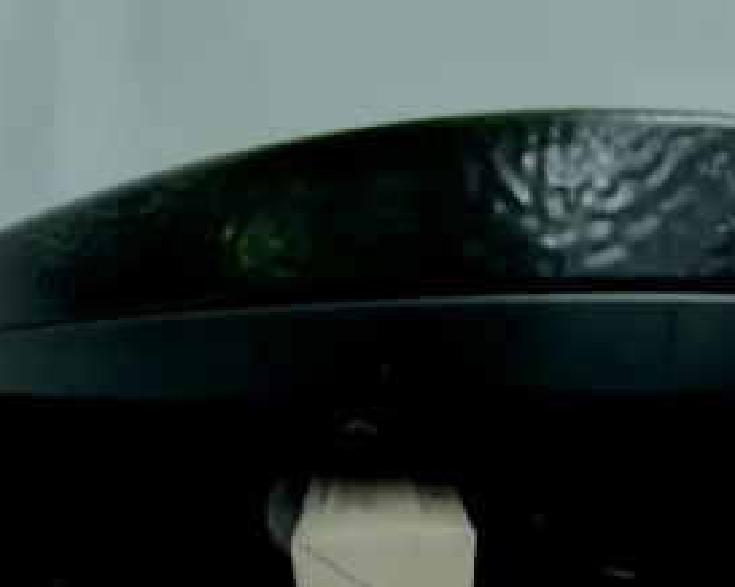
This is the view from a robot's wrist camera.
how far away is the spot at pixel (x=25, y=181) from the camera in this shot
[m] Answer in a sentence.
It's about 0.480 meters away.
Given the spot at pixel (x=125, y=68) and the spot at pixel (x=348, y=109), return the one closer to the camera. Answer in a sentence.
The spot at pixel (x=348, y=109) is nearer the lens.
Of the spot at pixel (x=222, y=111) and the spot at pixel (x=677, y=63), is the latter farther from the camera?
Nope
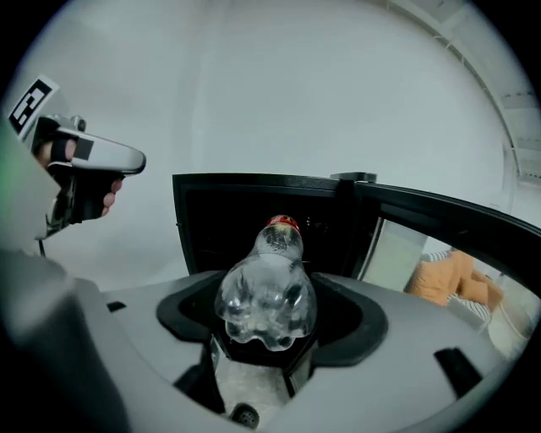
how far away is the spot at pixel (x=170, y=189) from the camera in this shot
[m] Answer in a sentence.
It's about 0.557 meters away.
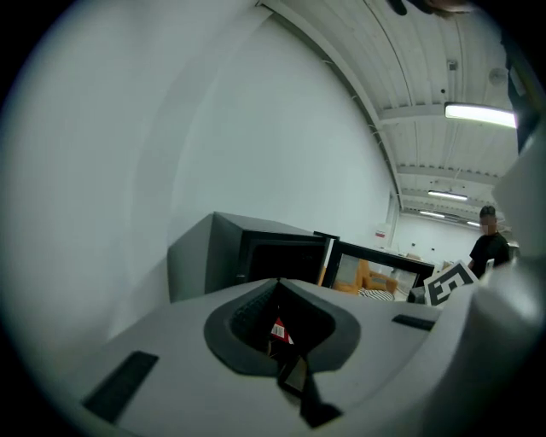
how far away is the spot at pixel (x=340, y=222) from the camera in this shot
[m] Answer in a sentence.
It's about 1.244 meters away.
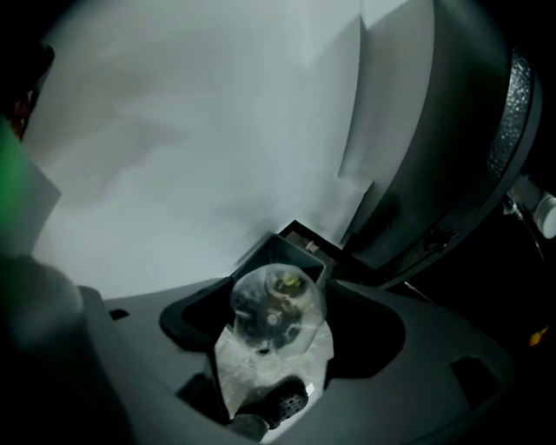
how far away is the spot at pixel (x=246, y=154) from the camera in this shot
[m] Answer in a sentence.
It's about 0.295 meters away.
